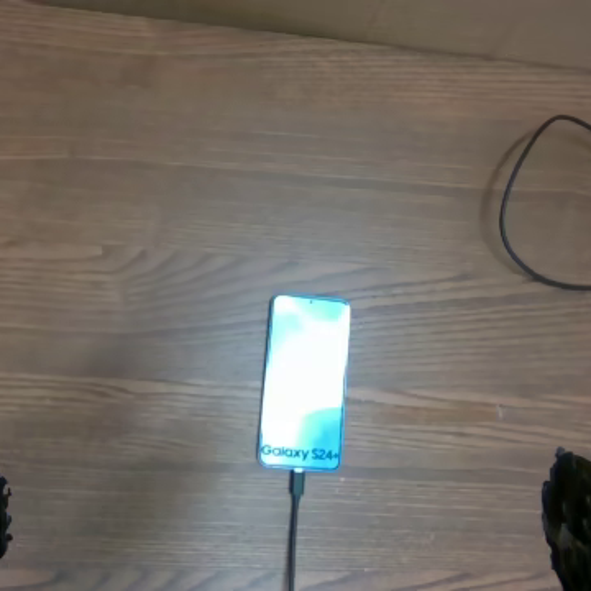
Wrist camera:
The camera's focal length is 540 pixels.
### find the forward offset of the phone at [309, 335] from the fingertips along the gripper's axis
Roughly 36.5 centimetres.

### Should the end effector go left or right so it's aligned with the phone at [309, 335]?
Right.

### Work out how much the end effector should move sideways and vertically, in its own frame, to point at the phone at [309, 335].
Right 4.5 centimetres, then down 18.2 centimetres.

